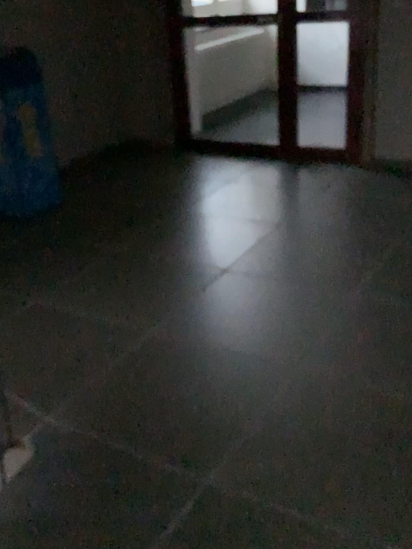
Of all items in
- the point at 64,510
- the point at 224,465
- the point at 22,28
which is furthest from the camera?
the point at 22,28

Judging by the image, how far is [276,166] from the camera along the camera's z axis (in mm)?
4959

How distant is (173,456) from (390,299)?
135 centimetres

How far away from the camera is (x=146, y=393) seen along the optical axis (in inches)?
98.9

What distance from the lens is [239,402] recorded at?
2.42 meters

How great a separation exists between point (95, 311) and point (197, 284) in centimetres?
53

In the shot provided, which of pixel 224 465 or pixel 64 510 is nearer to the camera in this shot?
pixel 64 510

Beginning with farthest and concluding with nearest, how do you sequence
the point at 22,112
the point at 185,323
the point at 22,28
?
the point at 22,28 → the point at 22,112 → the point at 185,323

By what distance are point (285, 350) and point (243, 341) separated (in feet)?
0.63

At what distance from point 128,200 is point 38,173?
64cm

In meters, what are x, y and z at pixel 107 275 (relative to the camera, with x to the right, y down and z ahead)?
(-0.53, 0.01, 3.48)

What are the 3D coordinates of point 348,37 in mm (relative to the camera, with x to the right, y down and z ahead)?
(1025, -1705, 4662)

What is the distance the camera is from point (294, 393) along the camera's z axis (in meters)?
2.44

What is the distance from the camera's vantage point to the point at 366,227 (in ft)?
12.4

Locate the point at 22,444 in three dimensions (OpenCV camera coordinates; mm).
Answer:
(-651, 603, 2332)

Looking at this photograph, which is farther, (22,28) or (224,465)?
(22,28)

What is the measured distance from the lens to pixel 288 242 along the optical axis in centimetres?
367

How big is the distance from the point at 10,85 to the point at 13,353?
199 cm

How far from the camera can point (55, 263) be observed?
367 cm

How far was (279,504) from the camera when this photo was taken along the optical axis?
1.95m

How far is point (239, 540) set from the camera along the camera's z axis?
185 centimetres

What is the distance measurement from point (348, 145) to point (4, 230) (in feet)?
8.44
